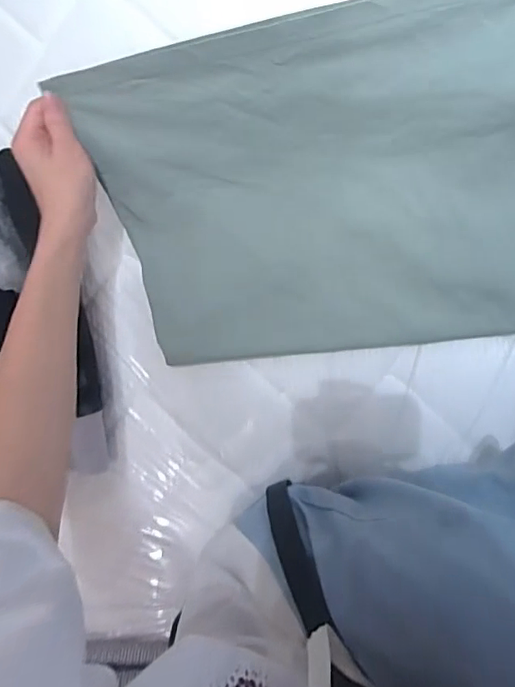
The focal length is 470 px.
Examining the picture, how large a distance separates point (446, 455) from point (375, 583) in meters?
0.158

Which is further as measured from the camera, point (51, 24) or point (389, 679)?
point (51, 24)

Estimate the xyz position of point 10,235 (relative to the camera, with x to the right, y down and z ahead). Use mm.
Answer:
(-246, -122, 519)

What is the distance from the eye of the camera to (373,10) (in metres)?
0.306

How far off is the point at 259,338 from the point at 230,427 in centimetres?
12.6

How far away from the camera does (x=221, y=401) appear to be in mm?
561

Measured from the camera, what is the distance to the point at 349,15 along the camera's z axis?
31.2 centimetres

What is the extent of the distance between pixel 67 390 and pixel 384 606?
29.7 centimetres

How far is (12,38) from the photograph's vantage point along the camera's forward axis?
0.514 metres

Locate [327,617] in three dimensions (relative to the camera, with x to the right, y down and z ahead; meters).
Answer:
(0.062, 0.199, 0.429)

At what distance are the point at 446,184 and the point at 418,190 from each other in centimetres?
2.7

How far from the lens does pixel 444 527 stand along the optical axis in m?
0.370

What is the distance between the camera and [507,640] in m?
0.310

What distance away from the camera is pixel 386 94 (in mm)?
348

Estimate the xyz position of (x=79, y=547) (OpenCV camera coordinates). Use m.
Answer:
(-0.178, 0.197, 0.623)

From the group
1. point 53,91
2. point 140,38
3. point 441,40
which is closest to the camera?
point 441,40

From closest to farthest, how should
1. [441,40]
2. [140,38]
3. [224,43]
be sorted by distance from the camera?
[441,40] < [224,43] < [140,38]

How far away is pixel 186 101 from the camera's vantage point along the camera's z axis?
0.401m

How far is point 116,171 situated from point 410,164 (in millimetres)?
286

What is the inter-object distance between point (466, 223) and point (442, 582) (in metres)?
0.282

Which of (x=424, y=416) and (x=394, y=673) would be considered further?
(x=424, y=416)

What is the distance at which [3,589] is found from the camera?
350mm

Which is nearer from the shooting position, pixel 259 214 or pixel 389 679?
pixel 389 679
